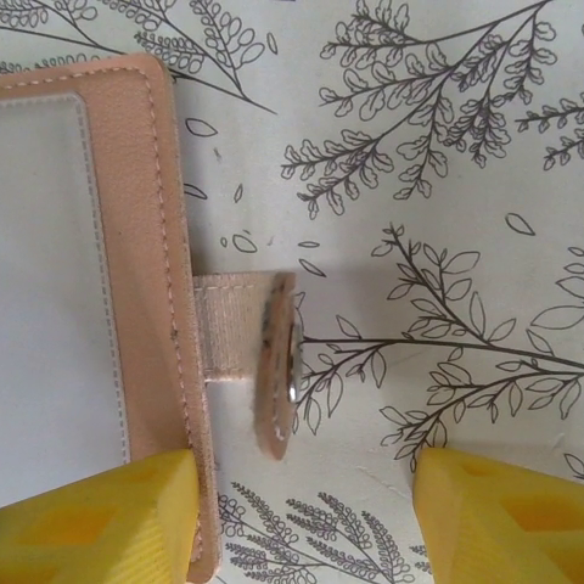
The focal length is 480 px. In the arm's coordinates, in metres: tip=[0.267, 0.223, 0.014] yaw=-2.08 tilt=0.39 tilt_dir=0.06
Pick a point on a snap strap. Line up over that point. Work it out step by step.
Snap strap: at (258, 353)
Where the gripper would land: (313, 464)
Error right in the picture ~ -0.010 m
Error up in the picture ~ 0.024 m
Picture right, in the arm's axes = (cos(yaw), sin(yaw)) = (cos(-2.08), sin(-2.08)) = (-0.487, -0.873)
Picture up, in the arm's axes = (-sin(yaw), cos(yaw)) = (0.873, -0.487)
Move = error right * picture right + error up * picture up = -0.010 * (-0.487, -0.873) + 0.024 * (0.873, -0.487) = (0.026, -0.003) m
New position = tip + move = (0.267, 0.223) + (0.026, -0.003) = (0.293, 0.220) m
Length of the move = sqrt(0.026**2 + (-0.003)**2) = 0.026 m
Already lined up (within 0.02 m)? 0.026 >= 0.02, so no
